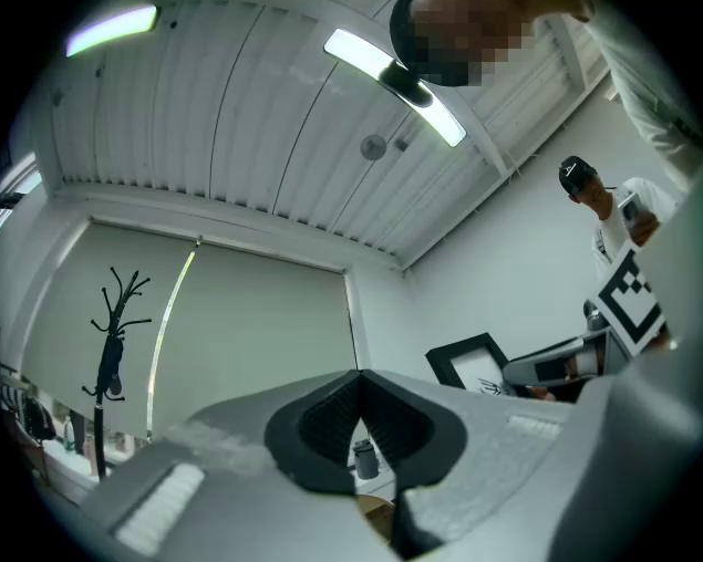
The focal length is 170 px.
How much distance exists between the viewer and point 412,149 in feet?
4.33

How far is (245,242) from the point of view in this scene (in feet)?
5.33

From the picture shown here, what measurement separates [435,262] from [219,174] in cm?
279.8

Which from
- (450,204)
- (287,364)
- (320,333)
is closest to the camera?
(287,364)

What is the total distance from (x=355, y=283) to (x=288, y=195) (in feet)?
4.07

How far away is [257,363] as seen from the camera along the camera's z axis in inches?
45.30

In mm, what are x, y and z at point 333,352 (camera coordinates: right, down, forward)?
(-174, 699, 1548)

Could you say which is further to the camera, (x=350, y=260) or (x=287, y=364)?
(x=350, y=260)

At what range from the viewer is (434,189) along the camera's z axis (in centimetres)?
168.9

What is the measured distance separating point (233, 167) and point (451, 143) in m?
1.93

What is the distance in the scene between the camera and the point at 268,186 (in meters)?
1.46

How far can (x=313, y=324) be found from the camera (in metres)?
1.61

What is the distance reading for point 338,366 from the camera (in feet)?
4.87

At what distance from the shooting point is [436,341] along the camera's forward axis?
1.93 metres

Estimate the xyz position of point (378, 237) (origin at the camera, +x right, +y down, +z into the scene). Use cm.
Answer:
(36.3, -60.1, 222.9)

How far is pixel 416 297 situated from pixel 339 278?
116.8 cm

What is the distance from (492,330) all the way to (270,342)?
2.19m

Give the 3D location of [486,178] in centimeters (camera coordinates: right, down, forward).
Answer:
(160.0, -123.2, 148.0)

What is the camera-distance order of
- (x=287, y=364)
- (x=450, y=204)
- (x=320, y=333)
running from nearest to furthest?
(x=287, y=364), (x=320, y=333), (x=450, y=204)

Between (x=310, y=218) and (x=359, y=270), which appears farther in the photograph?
(x=359, y=270)

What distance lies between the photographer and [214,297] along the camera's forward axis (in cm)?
123.4

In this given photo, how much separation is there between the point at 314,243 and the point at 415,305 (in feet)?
5.38

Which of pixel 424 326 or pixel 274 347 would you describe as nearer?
pixel 274 347
